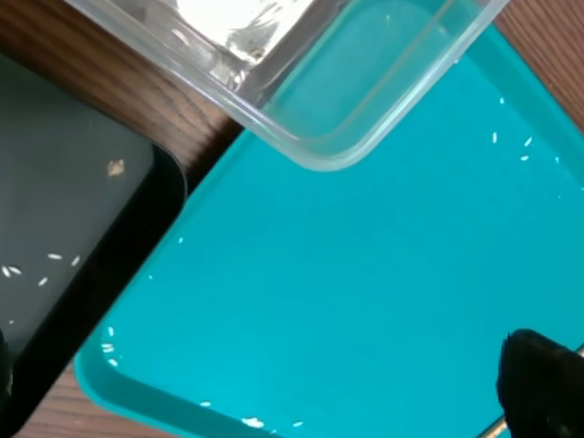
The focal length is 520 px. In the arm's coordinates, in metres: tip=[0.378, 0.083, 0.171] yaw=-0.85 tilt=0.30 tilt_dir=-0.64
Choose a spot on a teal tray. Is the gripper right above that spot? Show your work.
Teal tray: pixel (334, 291)
Spot straight below the gripper: (149, 101)
Error right in the picture ≈ 0.107 m
Error up in the picture ≈ -0.133 m
Picture right, in the arm's axes = (cos(yaw), sin(yaw)) = (cos(-0.85), sin(-0.85)) = (0.660, -0.751)
Picture up, in the arm's axes = (-sin(yaw), cos(yaw)) = (0.751, 0.660)
Move = error right × picture right + error up × picture up = 0.107 × (0.660, -0.751) + (-0.133) × (0.751, 0.660) = (-0.029, -0.168) m
Target = tip + move = (0.378, 0.083) + (-0.029, -0.168) = (0.349, -0.085) m
Distance to move = √((-0.029)² + (-0.168)²) = 0.170 m
Lined up (within 0.02 m)? 0.170 ≥ 0.02, so no
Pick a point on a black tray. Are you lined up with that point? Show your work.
Black tray: pixel (51, 205)
Spot straight below the gripper: (149, 101)
Error right in the picture ≈ -0.051 m
Error up in the picture ≈ -0.048 m
Picture right, in the arm's axes = (cos(yaw), sin(yaw)) = (cos(-0.85), sin(-0.85)) = (0.660, -0.751)
Picture up, in the arm's axes = (-sin(yaw), cos(yaw)) = (0.751, 0.660)
Move = error right × picture right + error up × picture up = -0.051 × (0.660, -0.751) + (-0.048) × (0.751, 0.660) = (-0.070, 0.007) m
Target = tip + move = (0.378, 0.083) + (-0.070, 0.007) = (0.308, 0.090) m
Distance to move = √((-0.070)² + 0.007²) = 0.070 m
Lined up (within 0.02 m)? 0.070 ≥ 0.02, so no
